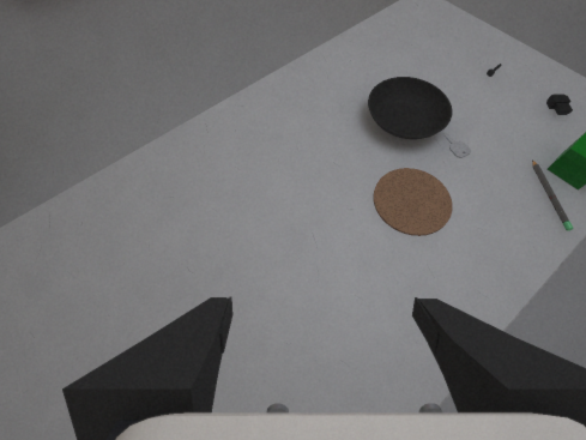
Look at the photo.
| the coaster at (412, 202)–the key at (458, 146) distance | 5.0 inches. |
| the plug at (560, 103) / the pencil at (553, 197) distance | 7.1 inches. |
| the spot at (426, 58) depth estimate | 23.5 inches. |
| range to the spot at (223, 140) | 19.9 inches. |
